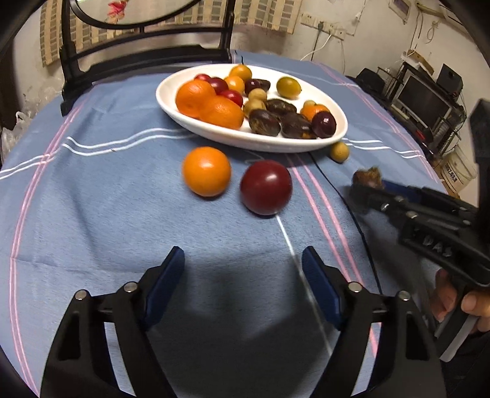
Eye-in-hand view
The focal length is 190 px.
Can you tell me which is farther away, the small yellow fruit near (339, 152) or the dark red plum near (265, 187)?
I'd go with the small yellow fruit.
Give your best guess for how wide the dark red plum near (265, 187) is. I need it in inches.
About 1.5 inches.
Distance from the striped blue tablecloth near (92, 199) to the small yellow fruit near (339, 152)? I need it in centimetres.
They're about 25.9 centimetres apart.
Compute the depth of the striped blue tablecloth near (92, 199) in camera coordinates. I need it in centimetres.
I'd estimate 12.8 centimetres.
